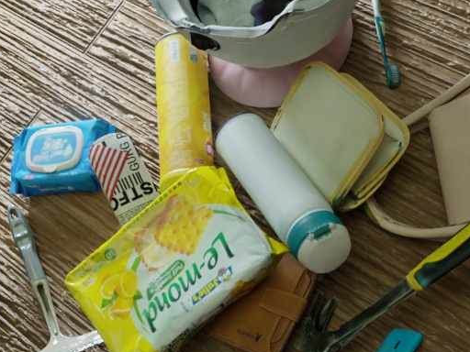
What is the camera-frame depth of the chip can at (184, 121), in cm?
107.0
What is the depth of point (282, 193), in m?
0.907
